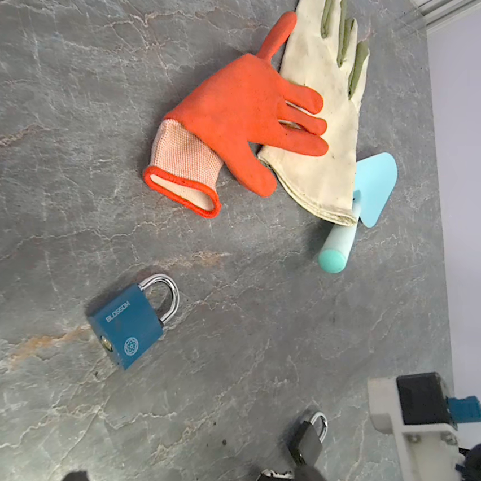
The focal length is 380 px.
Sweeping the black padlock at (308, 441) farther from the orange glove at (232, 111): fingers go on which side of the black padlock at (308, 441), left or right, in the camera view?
left
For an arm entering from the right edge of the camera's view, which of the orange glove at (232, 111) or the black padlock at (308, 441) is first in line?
the black padlock
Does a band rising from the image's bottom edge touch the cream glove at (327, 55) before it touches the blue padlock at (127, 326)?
no
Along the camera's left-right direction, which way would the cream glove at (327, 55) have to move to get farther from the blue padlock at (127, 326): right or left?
right
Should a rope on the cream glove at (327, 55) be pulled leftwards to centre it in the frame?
yes
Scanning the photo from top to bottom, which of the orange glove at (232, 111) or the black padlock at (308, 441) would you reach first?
the orange glove
